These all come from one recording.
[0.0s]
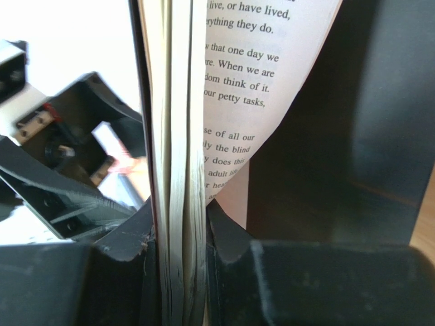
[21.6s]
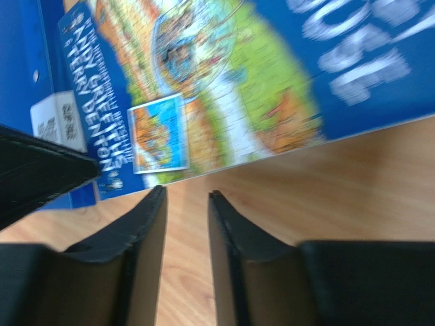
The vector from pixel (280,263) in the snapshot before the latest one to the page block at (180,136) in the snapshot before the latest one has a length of 5.9 cm.
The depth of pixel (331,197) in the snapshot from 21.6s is 13.8 cm.
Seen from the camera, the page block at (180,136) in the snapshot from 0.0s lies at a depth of 8.6 cm.
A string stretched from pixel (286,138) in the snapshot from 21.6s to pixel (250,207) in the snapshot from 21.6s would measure 5.3 cm.
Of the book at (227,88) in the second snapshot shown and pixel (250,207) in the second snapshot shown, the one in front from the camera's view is the book at (227,88) in the second snapshot shown.
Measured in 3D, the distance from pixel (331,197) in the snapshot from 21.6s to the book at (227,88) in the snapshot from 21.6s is 6.8 cm.
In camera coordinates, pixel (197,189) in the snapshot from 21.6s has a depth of 17.5 cm.
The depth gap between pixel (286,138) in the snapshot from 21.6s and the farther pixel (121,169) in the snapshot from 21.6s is 5.2 cm.
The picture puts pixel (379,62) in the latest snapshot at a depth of 10.2 cm.
